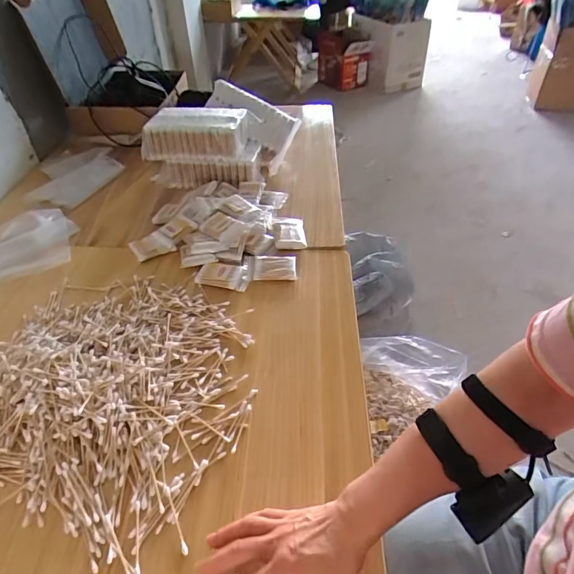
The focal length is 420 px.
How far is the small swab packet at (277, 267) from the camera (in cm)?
79.8
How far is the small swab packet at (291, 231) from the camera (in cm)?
87.5
